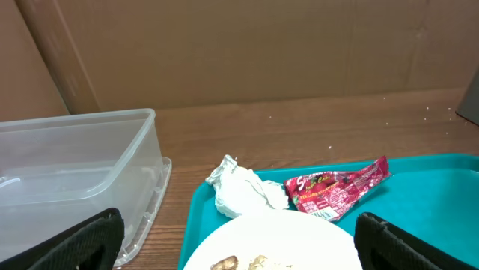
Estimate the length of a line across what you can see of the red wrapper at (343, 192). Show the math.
Physical span ≈ 10.7 cm
Edge pixels: (295, 204), (378, 184)
Apparent span = √((378 − 295)² + (204 − 184)²) = 85 px
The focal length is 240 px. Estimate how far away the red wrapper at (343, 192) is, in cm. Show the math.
Distance from the camera = focal length × physical span ÷ apparent span = 240 × 10.7 ÷ 85 = 30.2 cm
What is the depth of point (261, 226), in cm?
26.5
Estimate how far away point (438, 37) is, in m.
0.52
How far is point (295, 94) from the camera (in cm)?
60.3
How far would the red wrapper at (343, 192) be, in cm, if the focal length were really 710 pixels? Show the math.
Distance from the camera = focal length × physical span ÷ apparent span = 710 × 10.7 ÷ 85 = 89.4 cm
